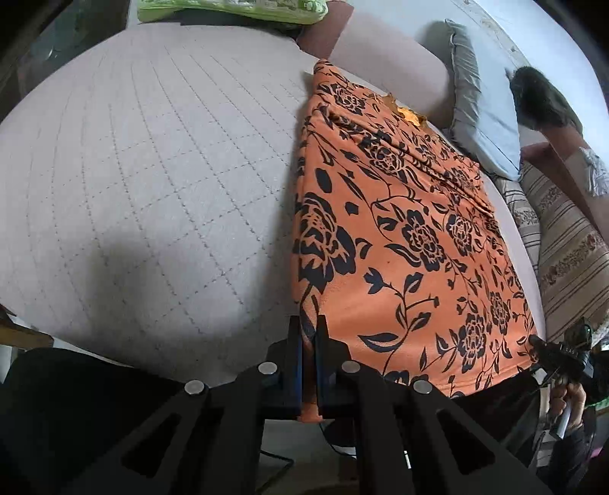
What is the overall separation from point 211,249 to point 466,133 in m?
0.710

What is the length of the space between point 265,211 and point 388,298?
116mm

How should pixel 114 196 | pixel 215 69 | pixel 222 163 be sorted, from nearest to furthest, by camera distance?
pixel 114 196 < pixel 222 163 < pixel 215 69

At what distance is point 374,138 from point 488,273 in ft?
0.842

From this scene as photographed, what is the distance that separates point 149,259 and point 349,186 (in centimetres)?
16.9

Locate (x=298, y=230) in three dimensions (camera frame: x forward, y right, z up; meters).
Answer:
(0.151, -0.004, 0.019)

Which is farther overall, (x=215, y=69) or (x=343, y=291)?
(x=215, y=69)

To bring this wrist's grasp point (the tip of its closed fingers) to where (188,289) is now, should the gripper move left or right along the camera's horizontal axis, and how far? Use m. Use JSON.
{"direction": "left", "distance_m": 0.074}

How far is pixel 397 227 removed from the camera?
200 millimetres

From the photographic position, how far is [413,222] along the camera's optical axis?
21.6 centimetres

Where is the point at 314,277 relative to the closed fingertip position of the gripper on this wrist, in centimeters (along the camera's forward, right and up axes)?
(0.5, 0.6, 2.5)

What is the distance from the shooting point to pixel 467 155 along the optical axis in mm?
549

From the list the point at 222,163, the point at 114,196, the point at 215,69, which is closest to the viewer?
the point at 114,196

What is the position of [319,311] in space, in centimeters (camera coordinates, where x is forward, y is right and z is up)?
(13.6, 0.9, -3.0)

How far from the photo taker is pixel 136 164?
150 millimetres

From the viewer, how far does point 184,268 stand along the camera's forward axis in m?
0.141

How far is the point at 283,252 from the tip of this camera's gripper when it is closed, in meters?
0.062

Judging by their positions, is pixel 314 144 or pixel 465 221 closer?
pixel 314 144

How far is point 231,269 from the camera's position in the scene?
15.5 centimetres

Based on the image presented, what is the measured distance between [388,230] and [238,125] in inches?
7.39

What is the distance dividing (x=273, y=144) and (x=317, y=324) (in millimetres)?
189

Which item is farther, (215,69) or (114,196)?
(215,69)

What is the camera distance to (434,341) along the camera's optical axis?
6.50 inches

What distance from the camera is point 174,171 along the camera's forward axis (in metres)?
0.163

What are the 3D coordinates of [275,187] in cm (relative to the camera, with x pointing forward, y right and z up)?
(19.6, -2.5, 6.3)

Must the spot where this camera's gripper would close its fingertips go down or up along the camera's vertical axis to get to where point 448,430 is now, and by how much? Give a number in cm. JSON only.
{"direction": "down", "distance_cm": 1.8}

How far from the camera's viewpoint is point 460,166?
0.395 m
